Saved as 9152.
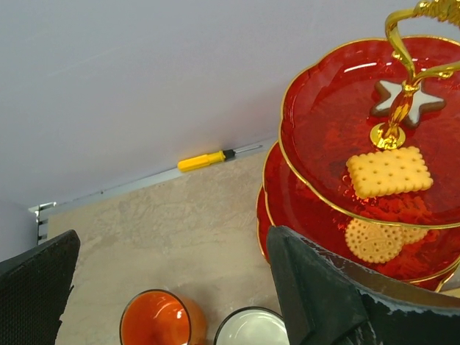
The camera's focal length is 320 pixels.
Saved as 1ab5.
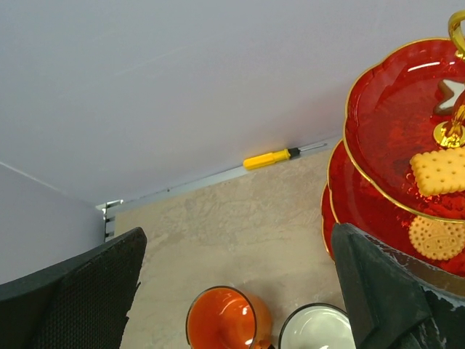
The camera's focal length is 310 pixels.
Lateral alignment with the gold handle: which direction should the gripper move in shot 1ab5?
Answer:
right
